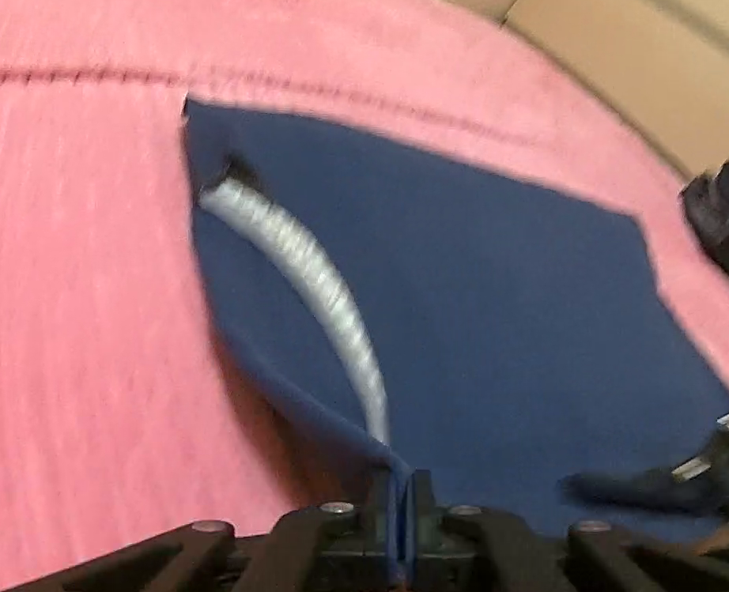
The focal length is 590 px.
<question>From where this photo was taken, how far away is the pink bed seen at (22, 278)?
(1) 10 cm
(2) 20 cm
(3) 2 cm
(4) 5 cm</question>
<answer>2</answer>
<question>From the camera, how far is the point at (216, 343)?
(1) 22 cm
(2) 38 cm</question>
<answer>1</answer>
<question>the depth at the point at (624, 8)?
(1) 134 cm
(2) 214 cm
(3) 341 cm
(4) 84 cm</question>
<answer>1</answer>
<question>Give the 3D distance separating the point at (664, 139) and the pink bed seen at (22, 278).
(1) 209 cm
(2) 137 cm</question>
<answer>2</answer>
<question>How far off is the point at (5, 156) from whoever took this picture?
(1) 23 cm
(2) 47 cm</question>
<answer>1</answer>
